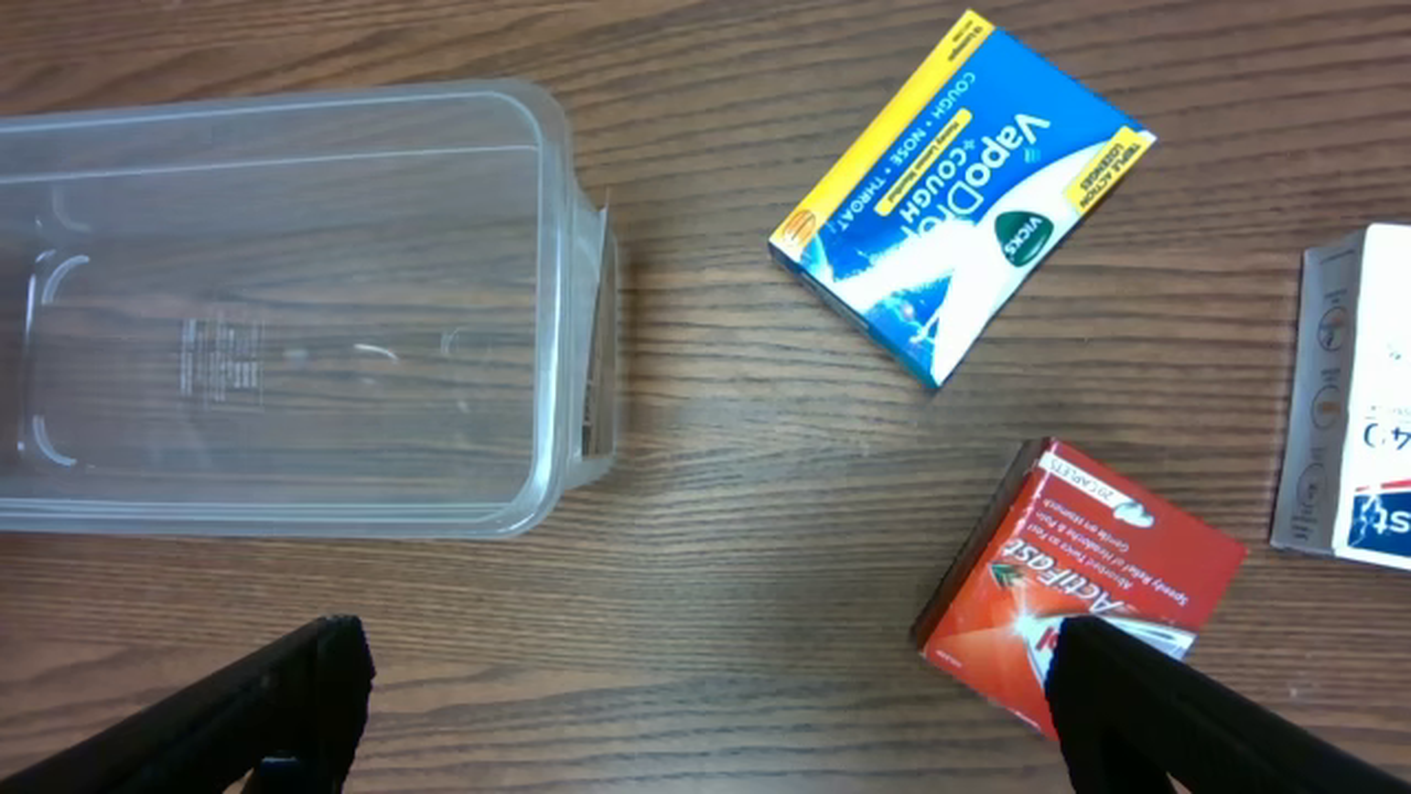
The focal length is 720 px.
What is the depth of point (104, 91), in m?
0.351
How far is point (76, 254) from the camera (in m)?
0.346
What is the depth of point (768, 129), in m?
0.295
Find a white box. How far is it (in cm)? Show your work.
Location: (1356, 409)
Endpoints: (1339, 241), (1339, 556)
Apparent span = 556 - 241 = 315 px
Real span ≈ 10.5 cm
Distance = focal length · real span / apparent span = 720 · 10.5 / 315 = 24.0 cm
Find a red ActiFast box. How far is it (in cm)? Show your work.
Location: (1083, 585)
Endpoints: (1006, 708), (1143, 490)
Apparent span = √((1143 - 1006)² + (708 - 490)²) = 257 px
Real span ≈ 8.4 cm
Distance = focal length · real span / apparent span = 720 · 8.4 / 257 = 23.5 cm
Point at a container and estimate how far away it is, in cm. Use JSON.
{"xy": [263, 309], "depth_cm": 32.7}
